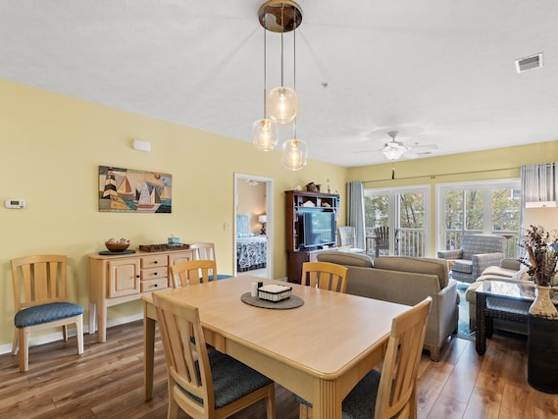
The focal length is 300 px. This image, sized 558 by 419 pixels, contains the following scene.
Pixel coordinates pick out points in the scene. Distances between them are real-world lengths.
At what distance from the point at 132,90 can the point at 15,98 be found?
1.10 m

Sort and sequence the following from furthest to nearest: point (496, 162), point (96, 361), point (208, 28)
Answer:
point (496, 162), point (96, 361), point (208, 28)

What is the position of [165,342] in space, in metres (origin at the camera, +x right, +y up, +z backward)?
(-0.60, -0.70, -1.58)

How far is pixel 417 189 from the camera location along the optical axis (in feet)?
22.0

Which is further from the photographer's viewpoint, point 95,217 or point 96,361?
point 95,217

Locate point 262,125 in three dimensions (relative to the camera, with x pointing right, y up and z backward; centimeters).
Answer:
(-13, 66, -232)

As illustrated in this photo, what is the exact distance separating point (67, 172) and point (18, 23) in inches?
62.9

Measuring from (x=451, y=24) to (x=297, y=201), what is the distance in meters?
4.15

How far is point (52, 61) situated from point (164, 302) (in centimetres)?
254

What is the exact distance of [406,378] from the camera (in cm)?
134

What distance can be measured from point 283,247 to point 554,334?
4.22 meters

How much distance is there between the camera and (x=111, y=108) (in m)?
3.67

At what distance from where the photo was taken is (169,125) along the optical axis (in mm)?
4227

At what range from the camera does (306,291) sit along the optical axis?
226 centimetres

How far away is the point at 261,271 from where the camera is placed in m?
6.46

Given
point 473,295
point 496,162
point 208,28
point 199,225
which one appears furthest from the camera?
point 496,162

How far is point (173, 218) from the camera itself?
424cm

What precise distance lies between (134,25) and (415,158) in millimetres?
5922

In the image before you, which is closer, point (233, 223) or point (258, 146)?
point (258, 146)

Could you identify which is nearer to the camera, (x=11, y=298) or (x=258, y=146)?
(x=258, y=146)

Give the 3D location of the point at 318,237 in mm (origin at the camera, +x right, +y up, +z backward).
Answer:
(846, -610, -6341)

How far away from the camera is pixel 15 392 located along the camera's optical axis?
232cm

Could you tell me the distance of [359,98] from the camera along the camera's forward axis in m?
3.33
